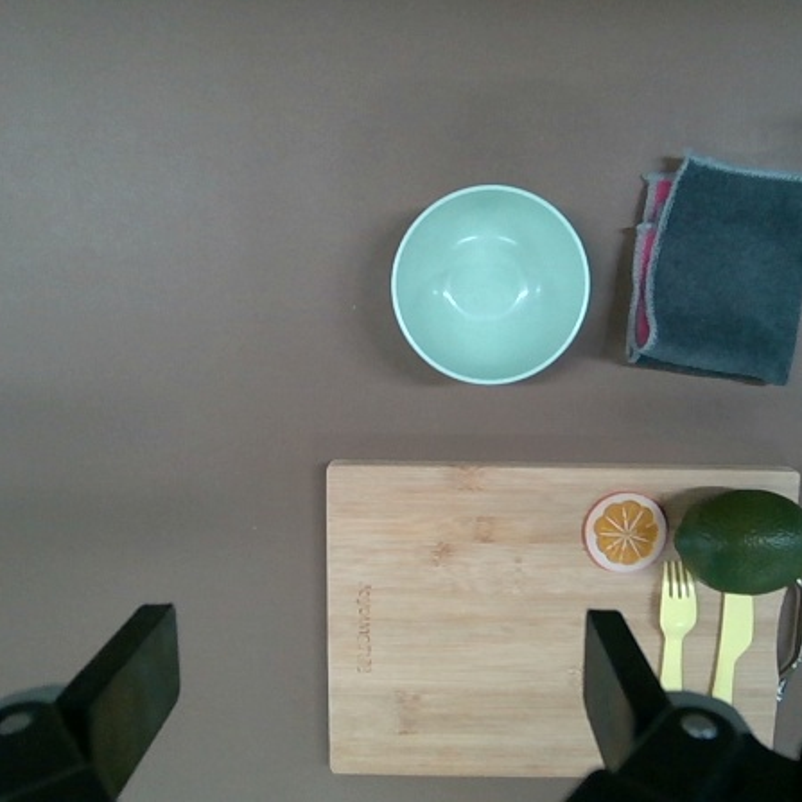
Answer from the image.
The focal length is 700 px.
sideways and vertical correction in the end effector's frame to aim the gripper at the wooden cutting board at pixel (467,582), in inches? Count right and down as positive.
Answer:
(1.5, 4.9)
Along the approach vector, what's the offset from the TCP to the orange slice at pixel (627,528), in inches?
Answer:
12.1
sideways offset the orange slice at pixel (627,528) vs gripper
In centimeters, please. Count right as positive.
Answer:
14.8
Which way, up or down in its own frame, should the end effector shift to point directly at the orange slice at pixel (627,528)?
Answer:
down
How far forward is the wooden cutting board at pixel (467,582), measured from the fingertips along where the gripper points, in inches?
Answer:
12.3
